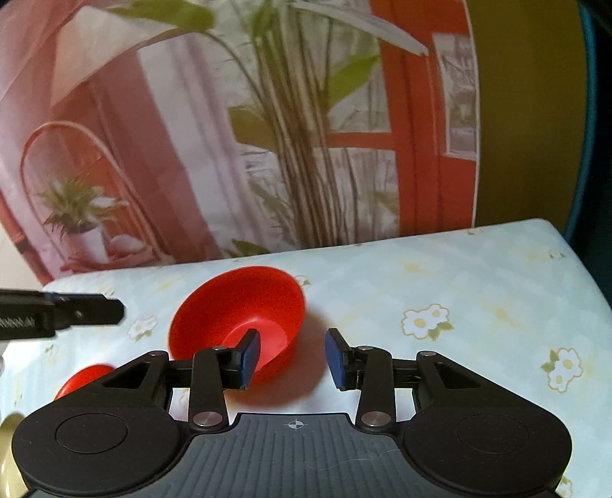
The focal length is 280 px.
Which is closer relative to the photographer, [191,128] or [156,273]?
[191,128]

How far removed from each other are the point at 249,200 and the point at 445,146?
0.272m

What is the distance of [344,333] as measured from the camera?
246 millimetres

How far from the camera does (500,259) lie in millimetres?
257

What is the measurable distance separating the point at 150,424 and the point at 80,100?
50.1 centimetres

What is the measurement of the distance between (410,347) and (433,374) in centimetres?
15.7

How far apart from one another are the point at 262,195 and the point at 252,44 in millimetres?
204

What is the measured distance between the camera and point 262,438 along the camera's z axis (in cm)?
5.1

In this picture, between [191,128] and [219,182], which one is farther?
[219,182]

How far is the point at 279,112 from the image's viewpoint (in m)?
0.301

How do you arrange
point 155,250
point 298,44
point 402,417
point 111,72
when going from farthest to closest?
point 155,250
point 111,72
point 298,44
point 402,417

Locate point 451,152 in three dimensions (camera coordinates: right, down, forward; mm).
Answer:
(187, -137, 285)

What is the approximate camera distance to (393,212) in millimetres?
349

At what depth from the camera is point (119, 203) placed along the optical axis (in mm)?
439

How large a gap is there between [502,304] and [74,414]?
30.0 centimetres

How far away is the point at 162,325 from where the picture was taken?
1.017ft

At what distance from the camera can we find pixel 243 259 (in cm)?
39.2

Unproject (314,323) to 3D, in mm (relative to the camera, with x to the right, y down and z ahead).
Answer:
(19, 52, 264)

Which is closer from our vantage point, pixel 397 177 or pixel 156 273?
pixel 397 177

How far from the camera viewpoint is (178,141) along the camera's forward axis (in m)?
0.348

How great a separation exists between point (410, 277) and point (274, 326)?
0.145 meters

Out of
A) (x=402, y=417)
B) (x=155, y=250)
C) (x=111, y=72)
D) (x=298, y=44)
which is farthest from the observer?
(x=155, y=250)

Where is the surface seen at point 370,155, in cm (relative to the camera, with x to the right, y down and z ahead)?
(9.0, -13.2, 31.1)
